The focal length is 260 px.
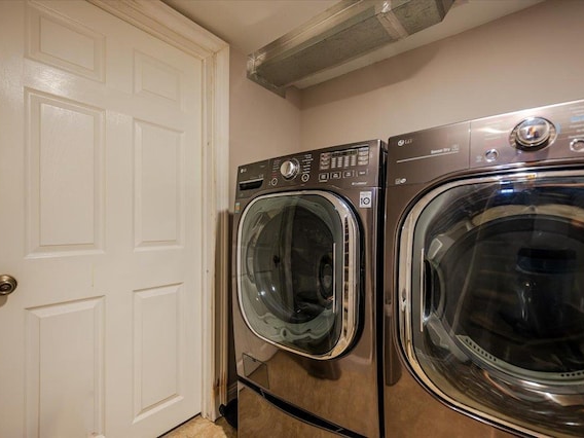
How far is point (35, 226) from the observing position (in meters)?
1.02

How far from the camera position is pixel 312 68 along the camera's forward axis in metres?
1.63

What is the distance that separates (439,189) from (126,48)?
147 centimetres

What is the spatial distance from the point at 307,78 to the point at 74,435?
89.3 inches

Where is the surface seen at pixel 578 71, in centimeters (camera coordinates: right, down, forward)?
(131, -67, 117)

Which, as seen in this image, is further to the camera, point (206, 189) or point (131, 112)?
point (206, 189)

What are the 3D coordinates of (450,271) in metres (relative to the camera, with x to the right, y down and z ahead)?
(0.47, 0.16, 0.77)

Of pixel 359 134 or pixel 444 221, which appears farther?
pixel 359 134

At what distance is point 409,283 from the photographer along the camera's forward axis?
2.55ft

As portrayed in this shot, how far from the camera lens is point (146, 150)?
1304mm

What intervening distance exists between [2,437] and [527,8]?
2846 millimetres

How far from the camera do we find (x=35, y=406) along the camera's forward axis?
1016mm

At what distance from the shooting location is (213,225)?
1.51m

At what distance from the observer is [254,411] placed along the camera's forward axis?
1202 mm

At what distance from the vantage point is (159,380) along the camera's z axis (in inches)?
53.1

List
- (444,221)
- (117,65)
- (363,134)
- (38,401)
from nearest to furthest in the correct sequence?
(444,221), (38,401), (117,65), (363,134)

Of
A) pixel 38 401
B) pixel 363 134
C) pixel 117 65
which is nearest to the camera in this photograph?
pixel 38 401

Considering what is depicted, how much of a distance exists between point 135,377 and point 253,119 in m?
1.56

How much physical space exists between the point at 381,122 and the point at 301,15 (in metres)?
0.77

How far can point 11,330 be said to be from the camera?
975 mm

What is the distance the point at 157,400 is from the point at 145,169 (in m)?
1.15

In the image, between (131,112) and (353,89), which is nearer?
(131,112)

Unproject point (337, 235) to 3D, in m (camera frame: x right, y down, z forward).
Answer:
(0.16, 0.06, 0.92)
